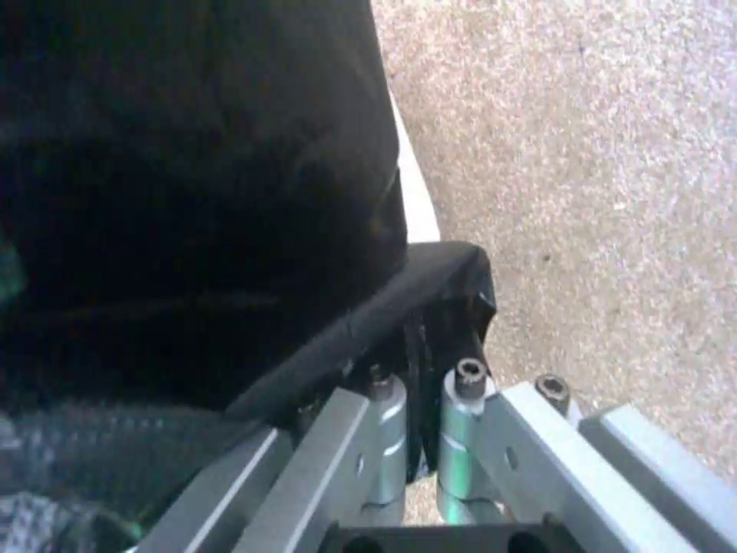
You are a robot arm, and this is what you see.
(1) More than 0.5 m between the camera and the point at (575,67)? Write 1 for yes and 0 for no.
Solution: 0
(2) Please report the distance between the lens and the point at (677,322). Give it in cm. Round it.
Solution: 25 cm
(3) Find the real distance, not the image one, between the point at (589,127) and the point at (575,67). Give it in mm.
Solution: 41 mm
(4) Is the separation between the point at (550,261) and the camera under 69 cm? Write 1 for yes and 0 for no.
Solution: 1
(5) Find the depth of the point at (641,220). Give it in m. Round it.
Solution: 0.26 m
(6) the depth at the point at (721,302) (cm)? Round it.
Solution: 24 cm
